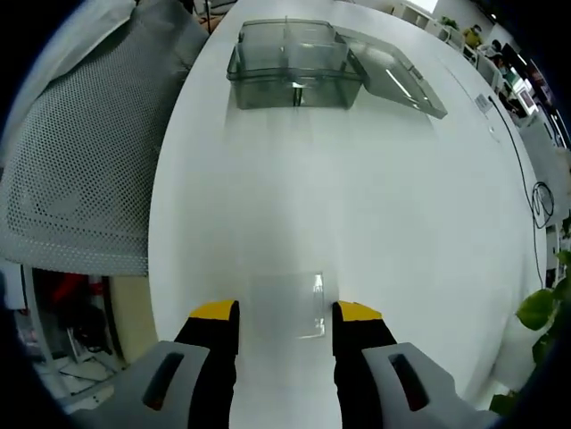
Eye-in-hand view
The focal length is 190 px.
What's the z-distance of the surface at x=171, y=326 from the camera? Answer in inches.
~4.5 inches.

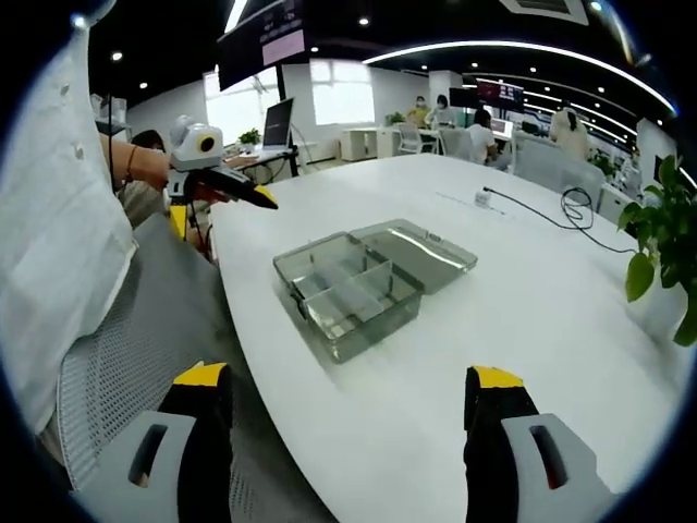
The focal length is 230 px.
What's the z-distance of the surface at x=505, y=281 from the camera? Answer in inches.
~11.3 inches.

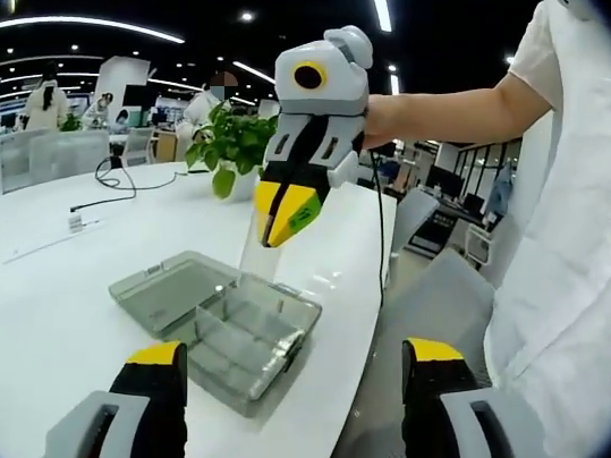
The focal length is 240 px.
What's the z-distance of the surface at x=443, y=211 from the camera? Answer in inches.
~103.4 inches.

